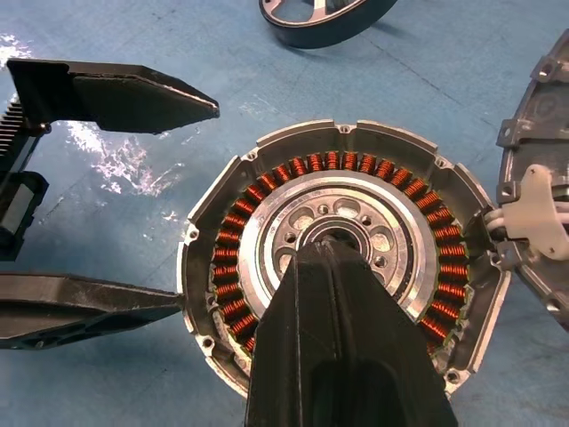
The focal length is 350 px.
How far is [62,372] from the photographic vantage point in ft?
0.459

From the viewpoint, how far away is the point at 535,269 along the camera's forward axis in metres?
0.090

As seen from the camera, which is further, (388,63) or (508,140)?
(388,63)

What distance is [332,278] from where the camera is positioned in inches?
2.96

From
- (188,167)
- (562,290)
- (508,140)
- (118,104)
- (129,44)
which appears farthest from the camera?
(129,44)

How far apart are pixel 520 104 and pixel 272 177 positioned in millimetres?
82

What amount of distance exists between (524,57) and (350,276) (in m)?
0.188

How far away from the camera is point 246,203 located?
0.128 m

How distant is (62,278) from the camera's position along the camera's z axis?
92 mm

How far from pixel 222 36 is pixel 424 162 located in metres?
0.166

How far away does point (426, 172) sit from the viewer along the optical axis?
0.409 feet

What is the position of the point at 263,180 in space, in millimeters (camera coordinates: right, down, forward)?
(-6, -12, 131)

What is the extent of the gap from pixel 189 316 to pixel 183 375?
1.64 inches

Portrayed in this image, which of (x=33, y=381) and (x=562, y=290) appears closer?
(x=562, y=290)

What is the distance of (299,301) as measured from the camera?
0.227ft

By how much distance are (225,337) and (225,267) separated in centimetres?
2.2

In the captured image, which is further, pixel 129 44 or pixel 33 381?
pixel 129 44

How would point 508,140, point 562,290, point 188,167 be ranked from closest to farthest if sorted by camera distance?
point 562,290
point 508,140
point 188,167

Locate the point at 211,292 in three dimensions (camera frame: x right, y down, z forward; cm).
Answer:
(-2.2, 2.6, 11.6)

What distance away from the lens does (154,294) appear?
9.7 cm

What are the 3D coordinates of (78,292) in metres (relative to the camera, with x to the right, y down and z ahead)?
(-0.052, 0.021, 0.091)

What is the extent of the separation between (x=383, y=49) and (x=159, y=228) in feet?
0.517

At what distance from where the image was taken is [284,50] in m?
0.209
